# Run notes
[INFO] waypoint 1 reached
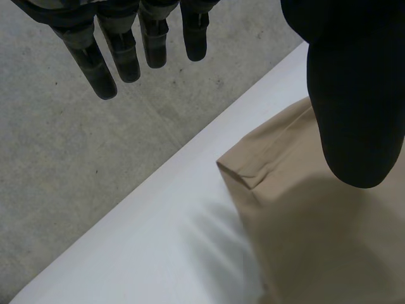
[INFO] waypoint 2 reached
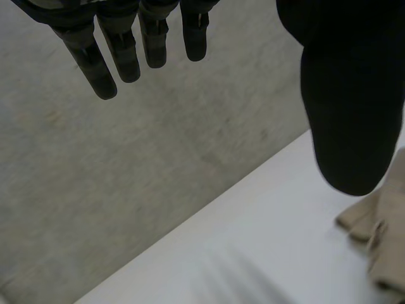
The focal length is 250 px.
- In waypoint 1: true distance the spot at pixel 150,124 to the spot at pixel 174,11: 31.4 cm.
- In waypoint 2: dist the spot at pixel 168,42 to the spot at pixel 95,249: 58.0 cm.
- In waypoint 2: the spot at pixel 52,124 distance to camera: 60.2 cm.
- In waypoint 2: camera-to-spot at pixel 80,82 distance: 61.8 cm.
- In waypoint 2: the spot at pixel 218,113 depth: 71.6 cm.
